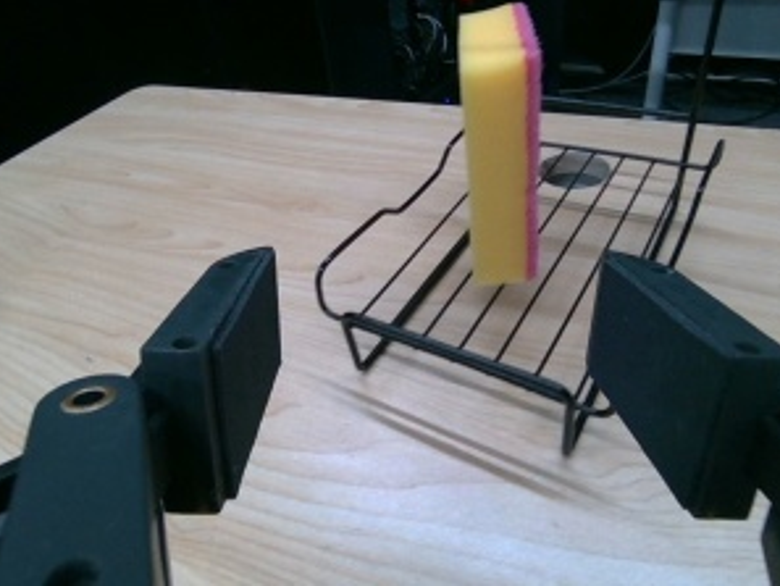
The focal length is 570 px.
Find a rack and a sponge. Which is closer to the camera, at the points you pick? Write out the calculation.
Rack: pixel (618, 198), depth: about 37.2 cm
Sponge: pixel (497, 45), depth: about 21.9 cm
Depths: 21.9 < 37.2
Closer to the camera: sponge
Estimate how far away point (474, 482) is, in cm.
23.8
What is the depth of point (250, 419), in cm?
8.3
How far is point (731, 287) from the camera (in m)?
0.297
